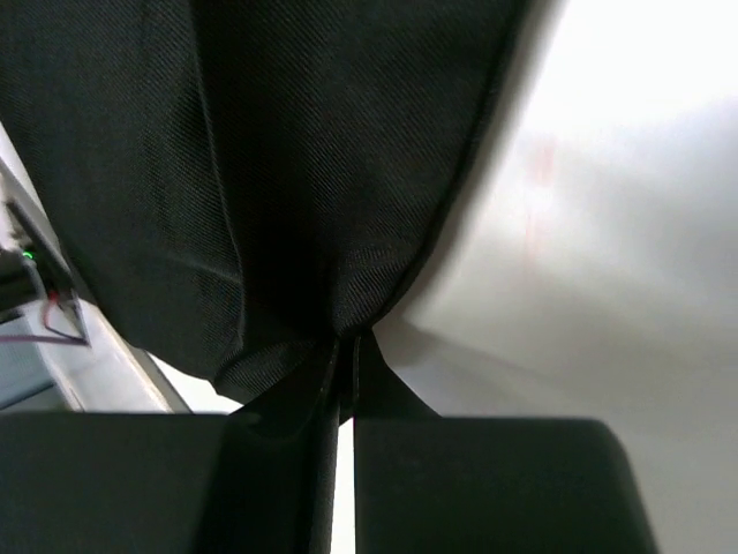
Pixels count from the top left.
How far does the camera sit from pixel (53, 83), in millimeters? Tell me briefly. Pixel (53, 83) has a depth from the camera of 174 millimeters.
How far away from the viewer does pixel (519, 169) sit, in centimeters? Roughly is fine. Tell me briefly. Relative to the camera, pixel (519, 169) sits at a depth of 10 centimeters.
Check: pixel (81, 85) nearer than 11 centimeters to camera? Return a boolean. false
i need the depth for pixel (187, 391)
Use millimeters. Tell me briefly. Relative to the camera, pixel (187, 391) sits at a depth of 331 millimeters.
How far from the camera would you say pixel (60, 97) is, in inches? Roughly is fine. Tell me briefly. Looking through the camera, pixel (60, 97) is about 7 inches away.
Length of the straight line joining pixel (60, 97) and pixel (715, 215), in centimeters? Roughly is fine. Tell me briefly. The actual distance between pixel (60, 97) and pixel (715, 215) is close to 22 centimeters.
